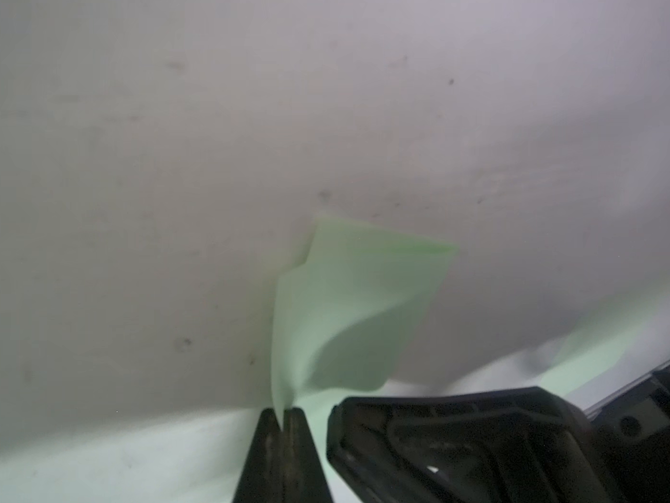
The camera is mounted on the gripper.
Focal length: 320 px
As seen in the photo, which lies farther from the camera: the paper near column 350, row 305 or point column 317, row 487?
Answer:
paper near column 350, row 305
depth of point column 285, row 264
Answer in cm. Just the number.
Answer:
7.5
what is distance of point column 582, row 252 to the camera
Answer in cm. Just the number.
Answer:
15.0
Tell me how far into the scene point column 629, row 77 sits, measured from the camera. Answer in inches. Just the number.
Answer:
3.9
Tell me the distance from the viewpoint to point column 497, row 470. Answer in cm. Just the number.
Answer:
12.7
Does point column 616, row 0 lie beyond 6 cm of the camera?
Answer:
yes
